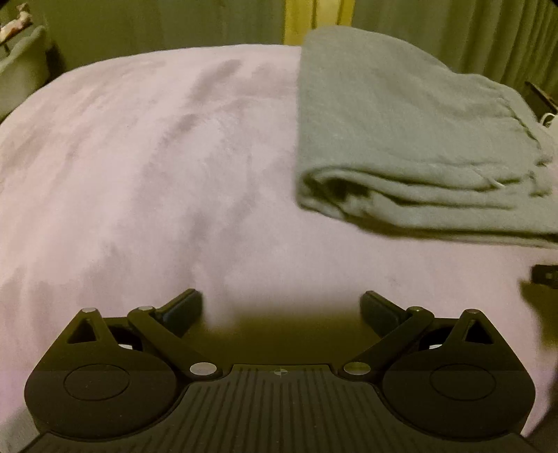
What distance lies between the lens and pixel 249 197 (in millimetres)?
208

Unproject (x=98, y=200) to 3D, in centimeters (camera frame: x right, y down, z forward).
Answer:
(-16.9, -3.0, 19.7)

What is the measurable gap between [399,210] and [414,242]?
36mm

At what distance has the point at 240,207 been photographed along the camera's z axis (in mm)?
203

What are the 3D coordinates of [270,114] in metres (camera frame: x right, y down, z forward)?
(-0.012, -0.128, 0.264)

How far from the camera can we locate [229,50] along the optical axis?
15.02 inches

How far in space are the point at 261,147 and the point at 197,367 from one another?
209 millimetres

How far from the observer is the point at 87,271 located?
161mm

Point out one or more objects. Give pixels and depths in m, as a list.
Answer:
- gray pants [401, 139]: 0.192 m
- pink blanket [146, 167]: 0.215 m

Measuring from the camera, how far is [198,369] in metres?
0.061

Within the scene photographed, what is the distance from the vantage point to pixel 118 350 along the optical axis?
61mm

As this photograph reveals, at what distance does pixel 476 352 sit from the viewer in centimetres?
5.5

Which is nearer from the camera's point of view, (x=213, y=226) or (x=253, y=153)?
(x=213, y=226)

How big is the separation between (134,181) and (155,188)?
0.086 ft

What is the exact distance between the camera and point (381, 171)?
0.168 metres

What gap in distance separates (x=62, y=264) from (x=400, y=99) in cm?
37.1

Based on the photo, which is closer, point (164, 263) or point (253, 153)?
point (164, 263)

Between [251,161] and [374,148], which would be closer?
[374,148]
